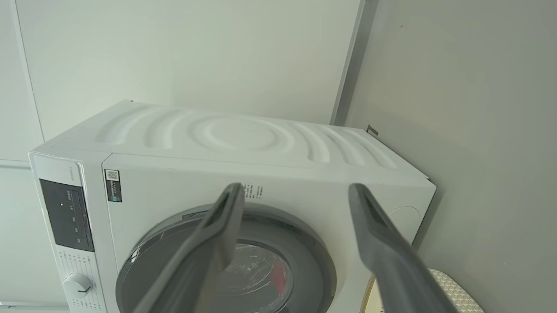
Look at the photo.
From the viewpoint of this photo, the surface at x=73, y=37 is 793 millimeters away.
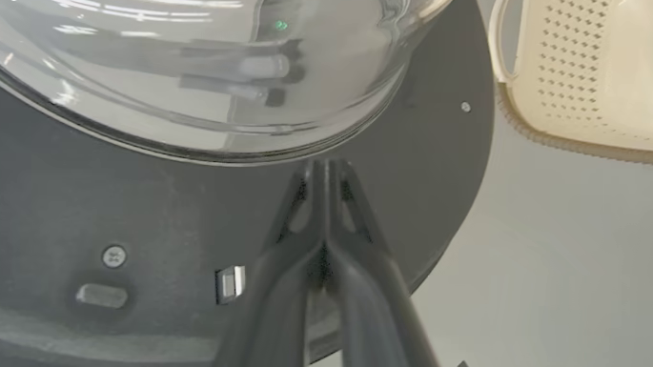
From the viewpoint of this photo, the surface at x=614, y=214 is 473 millimeters away.
